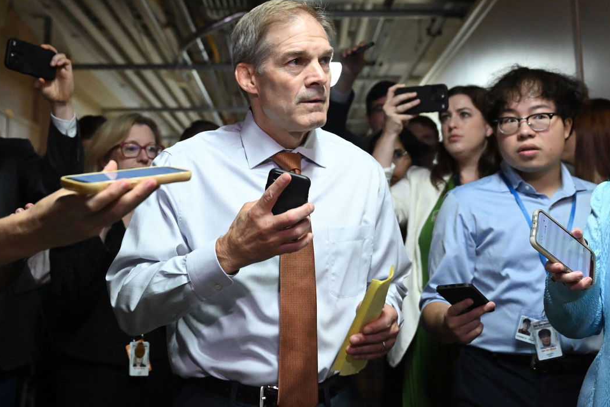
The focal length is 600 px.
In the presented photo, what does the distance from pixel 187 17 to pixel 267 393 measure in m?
4.57

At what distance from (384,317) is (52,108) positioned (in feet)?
5.27

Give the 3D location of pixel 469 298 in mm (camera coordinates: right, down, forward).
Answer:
(483, 279, 1794)

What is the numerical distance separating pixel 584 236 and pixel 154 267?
1.22 metres

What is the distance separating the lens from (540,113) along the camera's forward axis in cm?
217

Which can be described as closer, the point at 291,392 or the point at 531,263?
the point at 291,392

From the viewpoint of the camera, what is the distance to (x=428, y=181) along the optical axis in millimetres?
2902

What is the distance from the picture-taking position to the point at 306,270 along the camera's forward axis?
1.55 m

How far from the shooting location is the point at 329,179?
5.59 ft

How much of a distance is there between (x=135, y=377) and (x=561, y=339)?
1508 mm

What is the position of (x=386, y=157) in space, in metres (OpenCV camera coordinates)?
(0.38, -0.21, 2.81)

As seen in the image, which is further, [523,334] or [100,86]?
[100,86]

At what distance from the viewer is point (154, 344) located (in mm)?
2282

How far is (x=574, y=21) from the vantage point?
11.0 feet

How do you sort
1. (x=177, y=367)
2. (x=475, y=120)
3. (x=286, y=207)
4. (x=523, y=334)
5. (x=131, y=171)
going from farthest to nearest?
(x=475, y=120) → (x=523, y=334) → (x=177, y=367) → (x=286, y=207) → (x=131, y=171)

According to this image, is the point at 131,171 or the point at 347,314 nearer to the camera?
the point at 131,171

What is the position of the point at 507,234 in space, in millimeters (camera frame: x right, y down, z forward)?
(696, 105, 2093)

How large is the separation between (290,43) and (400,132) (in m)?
1.58

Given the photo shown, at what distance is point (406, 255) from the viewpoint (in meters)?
1.87

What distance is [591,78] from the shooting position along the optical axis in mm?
3179

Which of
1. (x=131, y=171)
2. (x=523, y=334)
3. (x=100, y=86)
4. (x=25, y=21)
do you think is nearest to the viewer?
(x=131, y=171)

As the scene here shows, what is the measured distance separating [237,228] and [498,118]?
52.1 inches

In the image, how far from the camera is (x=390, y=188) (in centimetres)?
300
